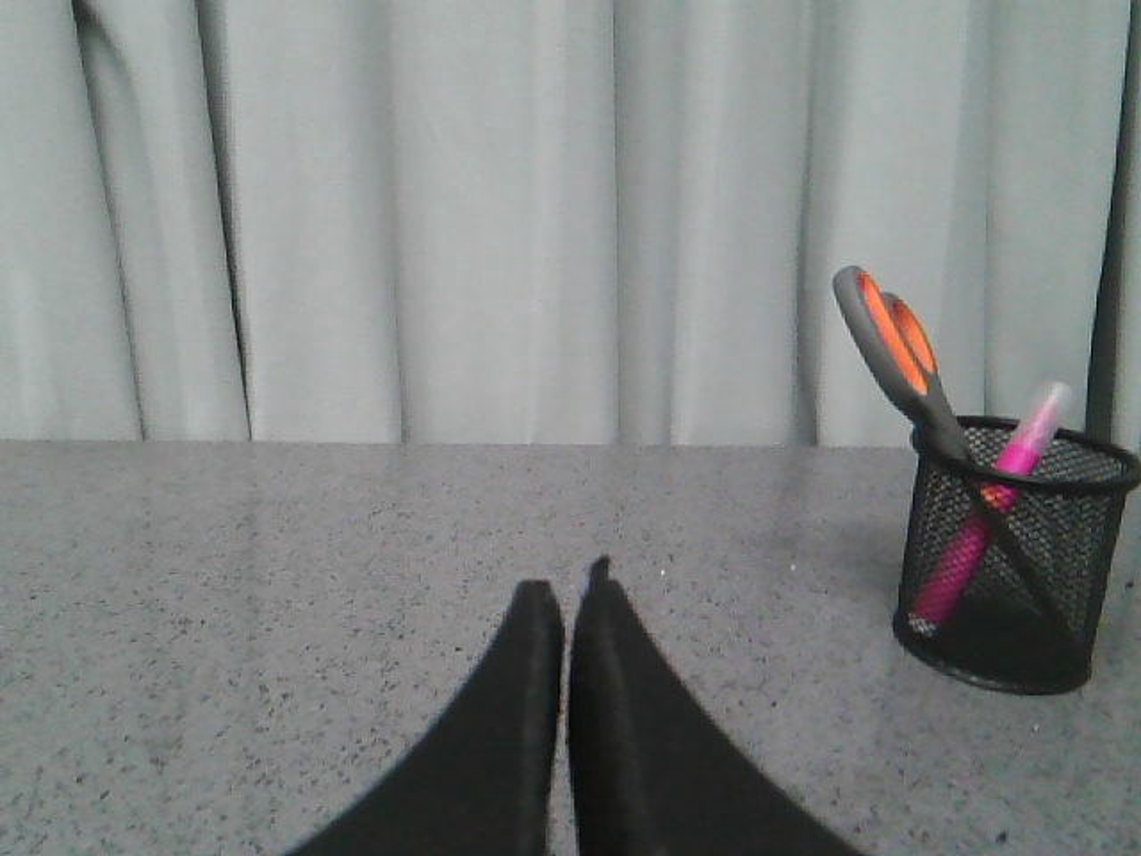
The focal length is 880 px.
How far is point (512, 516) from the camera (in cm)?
52.6
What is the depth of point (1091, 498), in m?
0.34
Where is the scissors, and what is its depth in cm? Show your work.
Position in the image: (885, 329)
Edges: (854, 265), (949, 455)
Span in pixels = √((949 − 854)² + (455 − 265)²) = 212 px
True span ≈ 9.4 cm
Depth = focal length × true span / span in pixels = 880 × 9.4 / 212 = 39.0 cm
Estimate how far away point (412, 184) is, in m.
0.62
